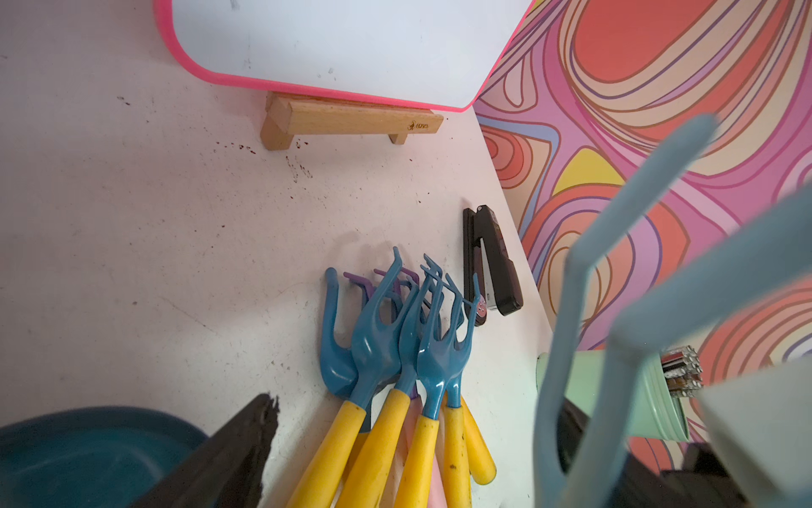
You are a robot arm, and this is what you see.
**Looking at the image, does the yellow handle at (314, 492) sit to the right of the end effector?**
nope

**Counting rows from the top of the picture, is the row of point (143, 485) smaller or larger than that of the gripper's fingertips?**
larger

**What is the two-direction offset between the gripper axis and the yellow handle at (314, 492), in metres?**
0.053 m left, 0.102 m down

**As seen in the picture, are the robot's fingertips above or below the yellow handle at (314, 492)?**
above

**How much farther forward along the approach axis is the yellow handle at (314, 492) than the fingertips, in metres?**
0.024 m

